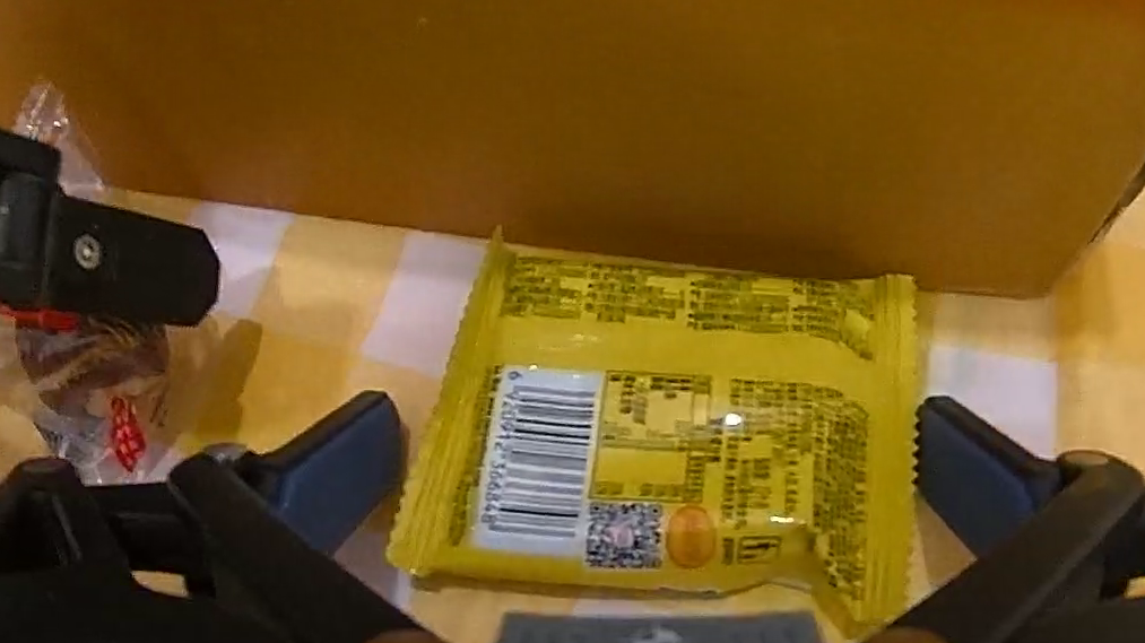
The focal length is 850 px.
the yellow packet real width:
8 centimetres
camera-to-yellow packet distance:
14 centimetres
